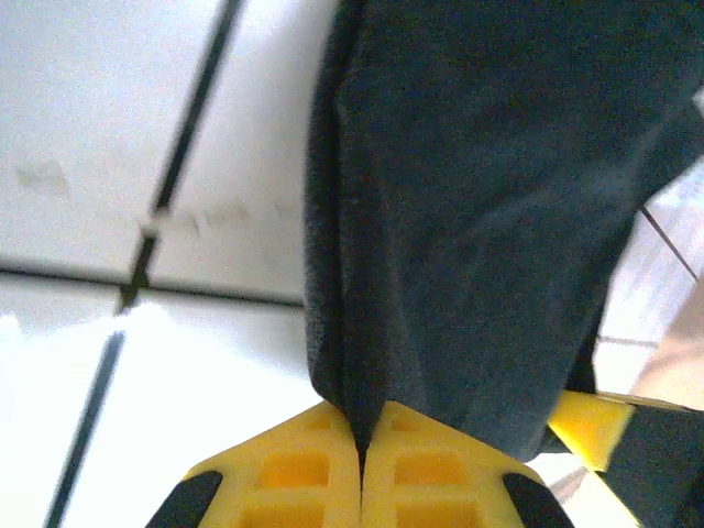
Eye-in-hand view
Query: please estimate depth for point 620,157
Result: 21.7 cm.
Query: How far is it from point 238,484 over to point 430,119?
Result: 10.6 cm.
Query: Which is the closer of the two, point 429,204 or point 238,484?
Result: Point 238,484.
